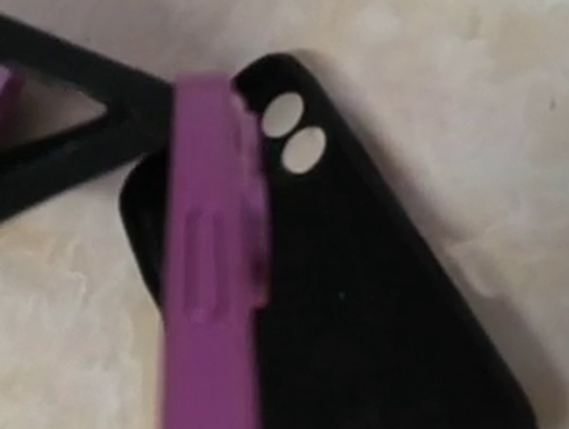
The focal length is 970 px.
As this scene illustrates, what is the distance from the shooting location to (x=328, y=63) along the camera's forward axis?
0.30m

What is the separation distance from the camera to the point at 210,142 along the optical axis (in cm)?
10.8

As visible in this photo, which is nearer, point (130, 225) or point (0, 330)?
point (130, 225)

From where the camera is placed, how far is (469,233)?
0.817 ft

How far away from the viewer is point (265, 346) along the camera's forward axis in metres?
0.27

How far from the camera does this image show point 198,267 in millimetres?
88

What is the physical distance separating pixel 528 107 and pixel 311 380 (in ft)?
0.30

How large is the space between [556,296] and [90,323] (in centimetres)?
15.1

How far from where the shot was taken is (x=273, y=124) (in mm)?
301

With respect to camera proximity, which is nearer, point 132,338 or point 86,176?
point 86,176

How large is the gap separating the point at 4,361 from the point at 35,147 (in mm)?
83

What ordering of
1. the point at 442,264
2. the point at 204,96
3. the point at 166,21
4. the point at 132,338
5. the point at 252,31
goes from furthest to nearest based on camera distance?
1. the point at 166,21
2. the point at 252,31
3. the point at 132,338
4. the point at 442,264
5. the point at 204,96

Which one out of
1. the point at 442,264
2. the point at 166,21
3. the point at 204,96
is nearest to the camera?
the point at 204,96

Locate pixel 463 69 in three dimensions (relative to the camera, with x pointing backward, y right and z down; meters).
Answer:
(-0.272, 0.050, -0.041)

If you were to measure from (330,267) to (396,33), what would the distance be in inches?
3.00

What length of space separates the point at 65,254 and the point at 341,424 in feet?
0.43

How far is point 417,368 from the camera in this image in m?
0.24

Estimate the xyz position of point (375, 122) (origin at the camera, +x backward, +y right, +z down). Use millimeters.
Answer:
(-280, 26, -26)

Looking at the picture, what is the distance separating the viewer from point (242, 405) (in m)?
0.07

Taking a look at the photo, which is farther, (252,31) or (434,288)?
(252,31)

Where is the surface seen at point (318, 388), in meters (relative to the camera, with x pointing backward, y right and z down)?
(-0.250, 0.009, 0.045)

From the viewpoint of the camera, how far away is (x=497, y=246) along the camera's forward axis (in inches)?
9.57

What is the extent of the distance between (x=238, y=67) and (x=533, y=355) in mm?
145
